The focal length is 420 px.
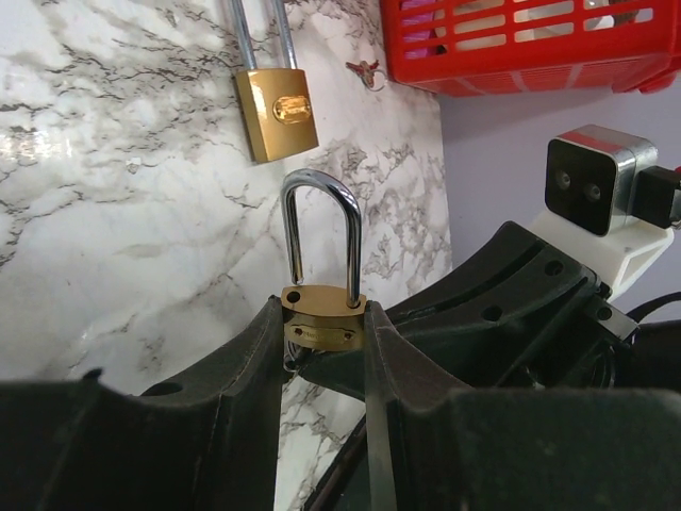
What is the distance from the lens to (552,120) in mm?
591

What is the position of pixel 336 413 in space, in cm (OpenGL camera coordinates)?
(-0.5, -11.1, -30.3)

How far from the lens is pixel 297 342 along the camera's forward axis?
14.7 centimetres

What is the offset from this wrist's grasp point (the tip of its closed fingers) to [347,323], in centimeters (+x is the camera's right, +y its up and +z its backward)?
(0.8, -0.2, 0.8)

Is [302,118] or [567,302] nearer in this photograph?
[567,302]

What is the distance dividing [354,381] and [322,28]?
0.812 feet

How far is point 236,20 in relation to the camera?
0.656ft

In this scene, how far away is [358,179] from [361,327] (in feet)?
0.72

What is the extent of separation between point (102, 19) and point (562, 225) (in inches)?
8.58

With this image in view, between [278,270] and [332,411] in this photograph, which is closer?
[278,270]

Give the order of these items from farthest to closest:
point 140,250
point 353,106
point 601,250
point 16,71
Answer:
point 353,106 → point 601,250 → point 140,250 → point 16,71

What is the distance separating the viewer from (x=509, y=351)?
0.18 metres

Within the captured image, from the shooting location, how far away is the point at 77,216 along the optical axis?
13.9 centimetres

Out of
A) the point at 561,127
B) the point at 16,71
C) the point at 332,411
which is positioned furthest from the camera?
the point at 561,127

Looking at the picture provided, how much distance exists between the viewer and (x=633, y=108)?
0.55 metres

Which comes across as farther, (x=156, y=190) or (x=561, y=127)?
(x=561, y=127)

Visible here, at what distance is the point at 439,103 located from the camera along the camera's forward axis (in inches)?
25.28

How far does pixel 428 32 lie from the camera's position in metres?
0.38

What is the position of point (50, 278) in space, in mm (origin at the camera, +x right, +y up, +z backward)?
(-93, -6, -131)

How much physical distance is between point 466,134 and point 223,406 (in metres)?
0.65

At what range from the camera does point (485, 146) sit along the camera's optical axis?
637mm

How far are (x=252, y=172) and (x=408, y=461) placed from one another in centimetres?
19.3

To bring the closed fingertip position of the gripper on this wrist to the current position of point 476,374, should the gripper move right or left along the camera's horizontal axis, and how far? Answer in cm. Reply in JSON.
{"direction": "right", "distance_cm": 6.7}

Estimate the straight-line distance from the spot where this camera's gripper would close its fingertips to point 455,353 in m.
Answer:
0.07

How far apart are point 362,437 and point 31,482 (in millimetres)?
340

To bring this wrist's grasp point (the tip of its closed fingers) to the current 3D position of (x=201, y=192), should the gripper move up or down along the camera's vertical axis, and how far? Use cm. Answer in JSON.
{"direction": "up", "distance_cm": 5.0}

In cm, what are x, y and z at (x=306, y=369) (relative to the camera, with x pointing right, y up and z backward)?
(-1.4, -4.4, -16.6)
